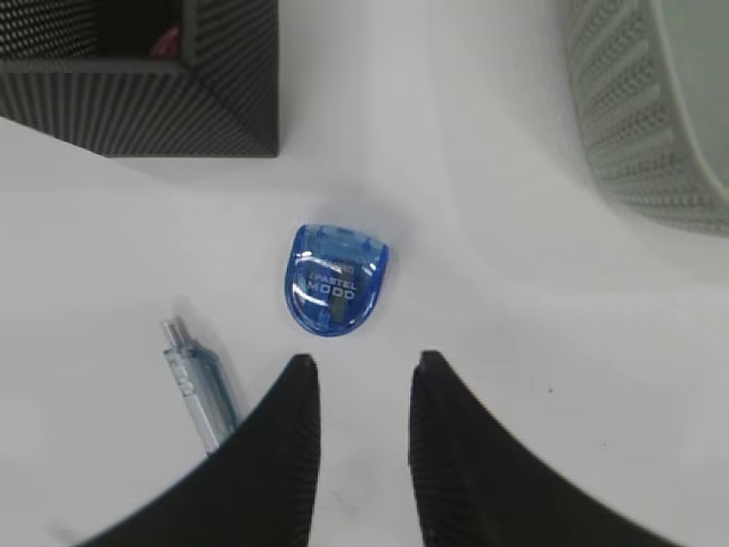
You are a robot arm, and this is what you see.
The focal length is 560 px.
1. Which is closer to where the photo was taken from, the spot at (381, 368) or the spot at (164, 73)?
spot at (164, 73)
2. What's the as-the-crow-flies distance from the spot at (505, 81) to the spot at (381, 368) (inches)? Number only.
4.9
3. The spot at (480, 107) — depth (inches)? Number only.
8.8
4. Judging from the image, how far is the spot at (480, 107) from the spot at (428, 138) (inches)? Number only.
0.9
5. Find the depth of the spot at (548, 136). Give it in inches. Number only.
8.8
6. The spot at (481, 37) — depth (inches)? Number only.
8.8
7. Are the camera and the spot at (428, 138) separated by more than 13 in? Answer yes or no.
No.
